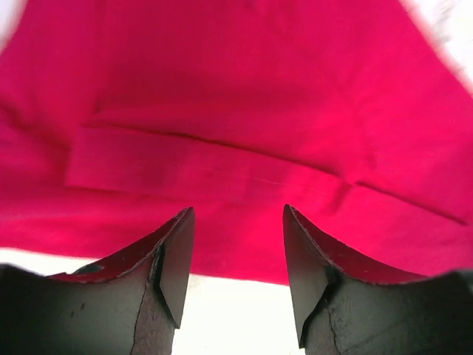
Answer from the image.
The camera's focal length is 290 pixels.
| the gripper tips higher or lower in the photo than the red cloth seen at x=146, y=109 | Lower |
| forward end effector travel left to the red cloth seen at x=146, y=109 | 5.9 centimetres |
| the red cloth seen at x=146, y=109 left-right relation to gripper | Left |
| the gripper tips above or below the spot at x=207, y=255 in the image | Above |
